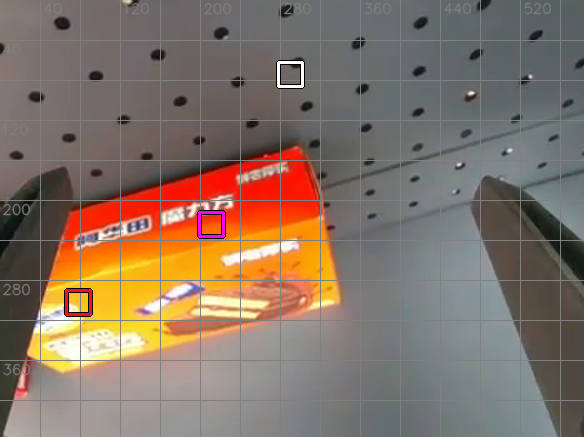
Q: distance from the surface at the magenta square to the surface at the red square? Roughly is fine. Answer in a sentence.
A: As the crow flies, the surface at the magenta square to the surface at the red square is 7 cm.
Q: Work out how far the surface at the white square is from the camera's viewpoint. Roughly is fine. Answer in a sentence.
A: From the viewpoint of this photo, the surface at the white square is 21 cm away.
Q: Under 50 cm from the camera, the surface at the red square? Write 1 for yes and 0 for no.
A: 1
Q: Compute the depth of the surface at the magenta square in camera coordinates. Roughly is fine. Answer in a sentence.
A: The scene depth at the surface at the magenta square is 23 cm.
